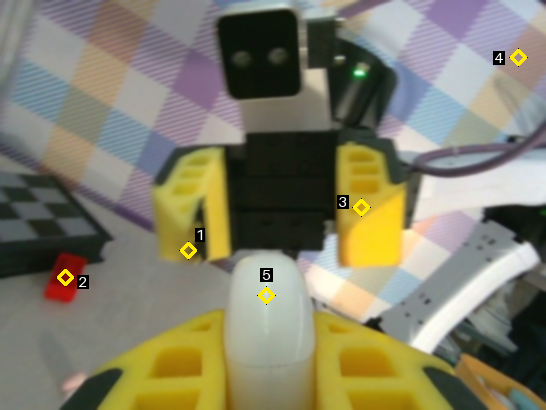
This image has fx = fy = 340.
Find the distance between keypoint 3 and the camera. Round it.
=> 12 cm.
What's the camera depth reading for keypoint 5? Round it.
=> 7 cm.
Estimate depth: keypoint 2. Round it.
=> 41 cm.
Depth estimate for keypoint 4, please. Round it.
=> 65 cm.
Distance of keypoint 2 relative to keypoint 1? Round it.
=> 37 cm.
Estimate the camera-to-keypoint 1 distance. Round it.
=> 12 cm.
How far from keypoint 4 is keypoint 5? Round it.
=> 82 cm.
